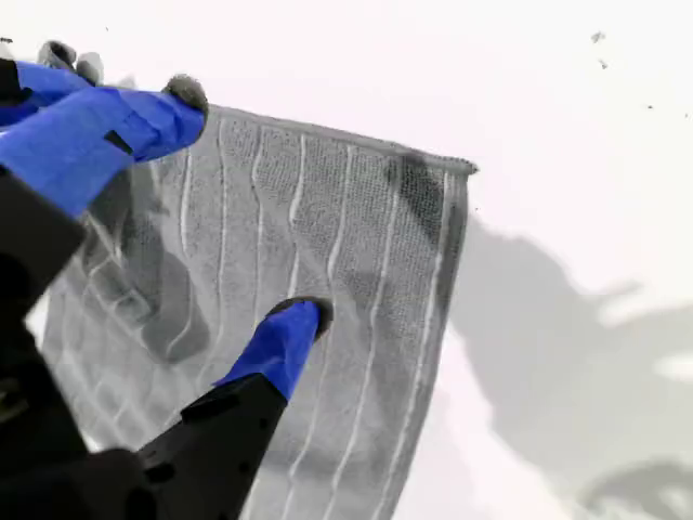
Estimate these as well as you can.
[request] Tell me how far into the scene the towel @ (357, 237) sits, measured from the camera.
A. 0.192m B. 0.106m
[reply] A
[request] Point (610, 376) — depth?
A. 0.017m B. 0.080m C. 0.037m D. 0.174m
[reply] D
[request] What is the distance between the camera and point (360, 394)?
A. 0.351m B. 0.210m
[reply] B
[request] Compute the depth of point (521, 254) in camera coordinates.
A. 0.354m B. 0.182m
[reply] B
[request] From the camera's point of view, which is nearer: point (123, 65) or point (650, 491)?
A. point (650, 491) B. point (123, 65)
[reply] A
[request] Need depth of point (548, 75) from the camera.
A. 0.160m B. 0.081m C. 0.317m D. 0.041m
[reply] A
